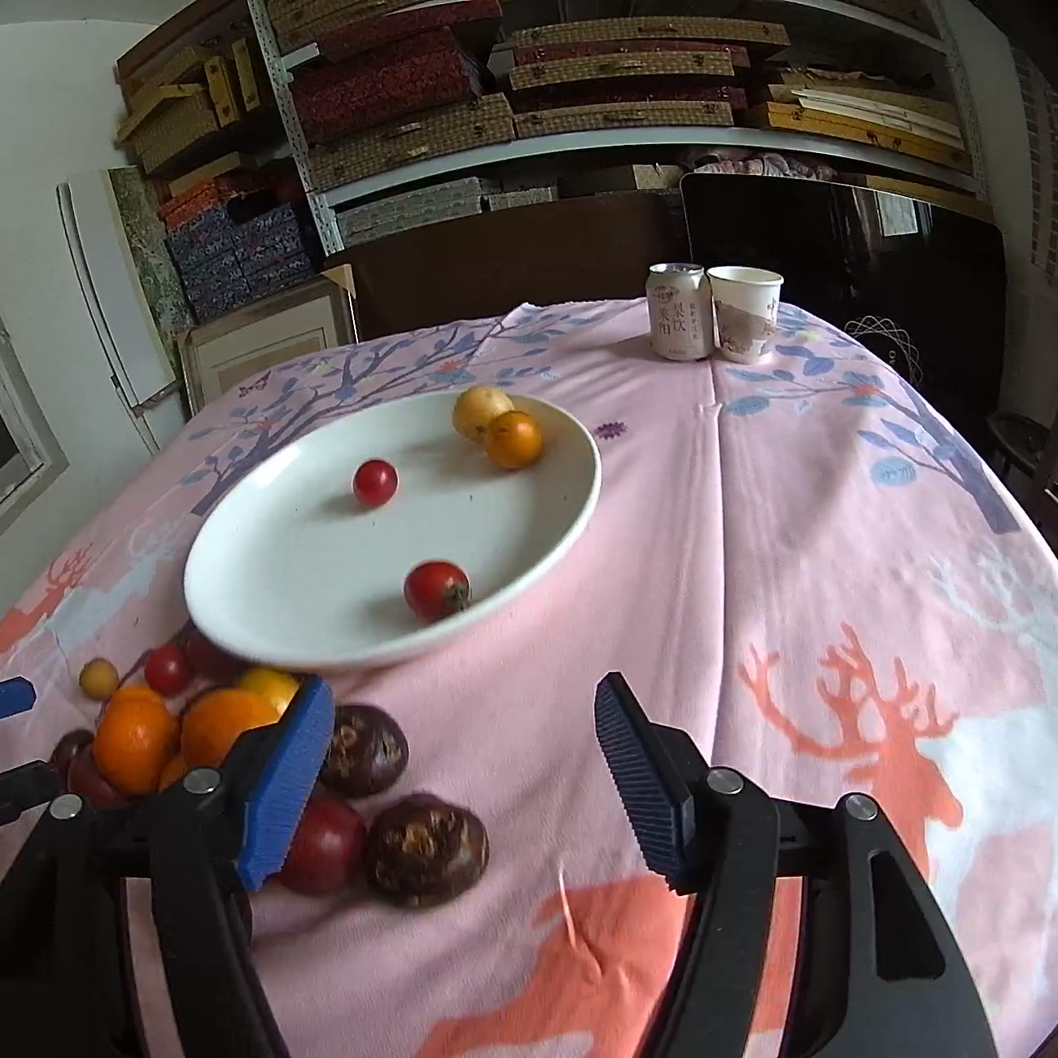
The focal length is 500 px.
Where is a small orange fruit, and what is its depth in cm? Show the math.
Position in the image: (514, 439)
Edge pixels: (493, 419), (535, 462)
Size in pixels = √((535 - 493)² + (462 - 419)²) = 60 px
Actual size ≈ 3.8 cm
Depth = focal length × actual size / size in pixels = 500 × 3.8 / 60 = 31.7 cm
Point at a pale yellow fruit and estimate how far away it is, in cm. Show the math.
Position in the image: (482, 411)
Edge pixels: (458, 432), (499, 389)
Size in pixels = √((499 - 458)² + (432 - 389)²) = 59 px
Actual size ≈ 4.2 cm
Depth = focal length × actual size / size in pixels = 500 × 4.2 / 59 = 35.6 cm
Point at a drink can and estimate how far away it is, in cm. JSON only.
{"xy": [679, 313], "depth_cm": 39.6}
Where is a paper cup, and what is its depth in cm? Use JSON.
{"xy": [745, 313], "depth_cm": 36.1}
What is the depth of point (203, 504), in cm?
42.4
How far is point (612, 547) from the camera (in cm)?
25.7
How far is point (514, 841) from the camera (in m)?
0.153
